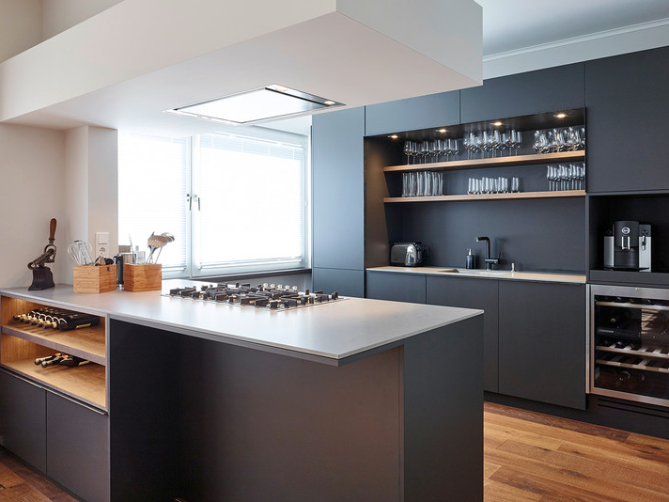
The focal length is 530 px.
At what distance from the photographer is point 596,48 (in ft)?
13.2

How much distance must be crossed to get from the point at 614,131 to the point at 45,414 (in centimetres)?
368

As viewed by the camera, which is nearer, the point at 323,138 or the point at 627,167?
the point at 627,167

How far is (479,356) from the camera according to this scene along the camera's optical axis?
7.23ft

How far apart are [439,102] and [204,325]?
300 cm

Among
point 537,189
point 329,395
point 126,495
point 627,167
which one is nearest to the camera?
point 329,395

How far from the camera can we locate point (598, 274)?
3405 mm

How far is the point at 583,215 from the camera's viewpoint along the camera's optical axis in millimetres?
3942

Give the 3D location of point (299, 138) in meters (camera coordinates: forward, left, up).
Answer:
(5.92, 0.38, 1.21)

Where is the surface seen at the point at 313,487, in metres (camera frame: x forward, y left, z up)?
(1.99, 0.08, -0.90)

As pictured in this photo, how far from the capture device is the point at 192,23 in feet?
6.86

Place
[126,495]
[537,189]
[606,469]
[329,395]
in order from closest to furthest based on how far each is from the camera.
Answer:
[329,395] → [126,495] → [606,469] → [537,189]

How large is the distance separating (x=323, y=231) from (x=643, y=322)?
271cm

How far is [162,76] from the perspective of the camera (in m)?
2.32

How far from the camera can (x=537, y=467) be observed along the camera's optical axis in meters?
2.80

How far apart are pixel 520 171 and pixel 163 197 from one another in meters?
2.97

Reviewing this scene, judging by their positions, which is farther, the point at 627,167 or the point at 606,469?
the point at 627,167

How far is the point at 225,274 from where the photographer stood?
5.09m

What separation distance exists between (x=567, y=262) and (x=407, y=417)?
111 inches

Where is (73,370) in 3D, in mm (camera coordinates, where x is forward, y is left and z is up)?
(2853, 1374, -637)

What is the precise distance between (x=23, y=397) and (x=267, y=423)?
158cm

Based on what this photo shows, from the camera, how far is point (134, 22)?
7.70 feet

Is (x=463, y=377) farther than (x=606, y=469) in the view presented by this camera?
No
